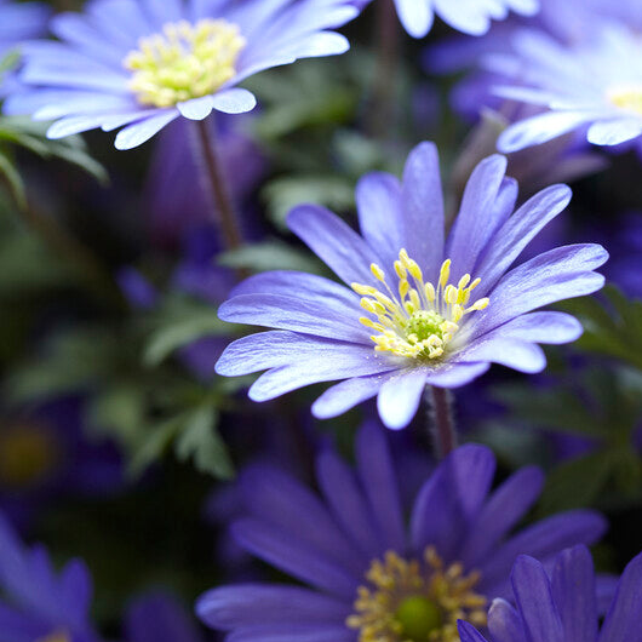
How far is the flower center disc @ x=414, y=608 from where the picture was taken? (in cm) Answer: Maybe 17.7cm.
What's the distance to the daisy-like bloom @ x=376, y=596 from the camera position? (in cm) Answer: 18.0cm.
